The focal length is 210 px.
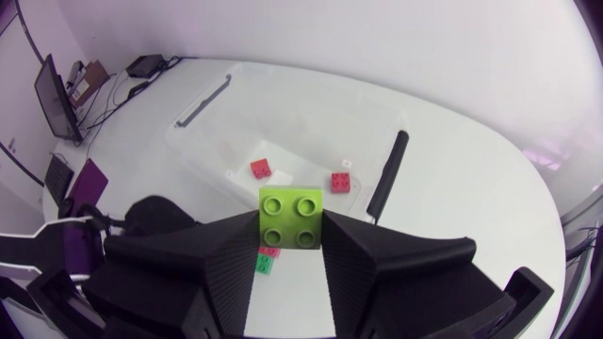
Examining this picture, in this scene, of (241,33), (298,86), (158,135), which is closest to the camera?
(298,86)

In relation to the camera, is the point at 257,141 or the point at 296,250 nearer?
the point at 296,250

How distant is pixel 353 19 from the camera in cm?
40.9

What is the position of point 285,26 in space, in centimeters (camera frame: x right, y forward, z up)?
(-1.9, 50.3, 35.7)

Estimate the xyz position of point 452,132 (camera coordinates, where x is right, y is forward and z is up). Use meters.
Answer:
(0.385, 0.410, 0.064)

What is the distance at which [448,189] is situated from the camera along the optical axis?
34.0 cm

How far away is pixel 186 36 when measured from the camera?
2.158 feet

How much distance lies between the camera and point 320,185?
386mm

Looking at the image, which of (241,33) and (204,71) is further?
(204,71)

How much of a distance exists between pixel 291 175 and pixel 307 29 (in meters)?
0.38

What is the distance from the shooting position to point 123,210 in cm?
40.0

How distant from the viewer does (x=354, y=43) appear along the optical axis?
46.6 centimetres

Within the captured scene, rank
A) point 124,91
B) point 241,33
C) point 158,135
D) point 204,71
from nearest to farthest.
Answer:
point 158,135
point 241,33
point 204,71
point 124,91

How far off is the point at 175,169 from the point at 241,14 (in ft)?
1.53

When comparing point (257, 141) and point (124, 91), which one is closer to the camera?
point (257, 141)

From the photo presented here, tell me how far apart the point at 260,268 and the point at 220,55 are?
70.6cm

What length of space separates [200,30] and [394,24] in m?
0.63

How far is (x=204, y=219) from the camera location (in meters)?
0.37

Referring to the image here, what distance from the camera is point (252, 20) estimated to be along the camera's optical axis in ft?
1.70

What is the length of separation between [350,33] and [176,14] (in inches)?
24.49

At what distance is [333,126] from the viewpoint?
0.32 metres

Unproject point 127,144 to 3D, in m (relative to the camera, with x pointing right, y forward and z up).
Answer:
(-0.518, 0.525, 0.044)

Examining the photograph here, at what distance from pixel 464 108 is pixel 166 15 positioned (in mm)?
1055
